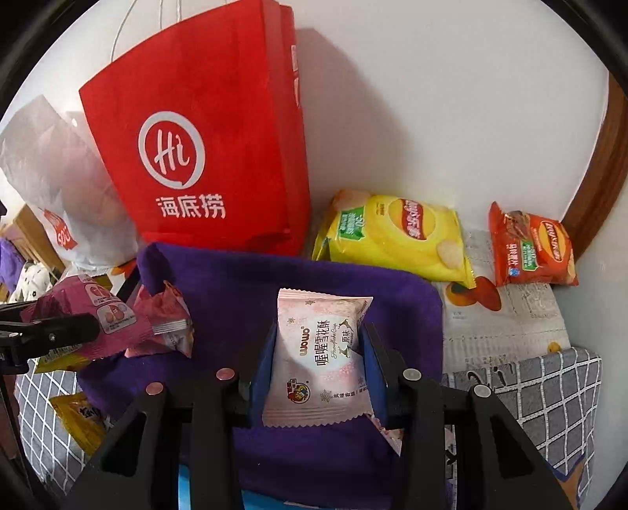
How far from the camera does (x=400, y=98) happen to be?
209mm

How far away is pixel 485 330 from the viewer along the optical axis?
215 mm

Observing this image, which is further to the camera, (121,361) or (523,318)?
(523,318)

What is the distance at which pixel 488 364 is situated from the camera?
0.184 meters

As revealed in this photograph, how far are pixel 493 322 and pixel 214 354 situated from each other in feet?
0.992

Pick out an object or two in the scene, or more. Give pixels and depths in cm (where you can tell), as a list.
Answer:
- pale pink packet (318, 353): 10.1 cm
- cloth (274, 283)
- mat (550, 396)

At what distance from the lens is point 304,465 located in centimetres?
14.0

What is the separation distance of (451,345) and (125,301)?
373 millimetres

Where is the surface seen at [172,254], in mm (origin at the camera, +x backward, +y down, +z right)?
(-264, -16, -183)

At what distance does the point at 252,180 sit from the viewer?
0.628ft

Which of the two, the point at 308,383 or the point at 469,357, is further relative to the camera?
the point at 469,357

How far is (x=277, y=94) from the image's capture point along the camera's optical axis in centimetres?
14.2

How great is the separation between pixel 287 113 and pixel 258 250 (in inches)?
5.56

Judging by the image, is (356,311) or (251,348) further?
(356,311)

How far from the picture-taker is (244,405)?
0.067 m

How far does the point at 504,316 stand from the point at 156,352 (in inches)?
15.35

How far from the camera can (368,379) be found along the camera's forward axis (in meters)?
0.093

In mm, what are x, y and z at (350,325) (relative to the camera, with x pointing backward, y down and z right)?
(-110, 27, 15)
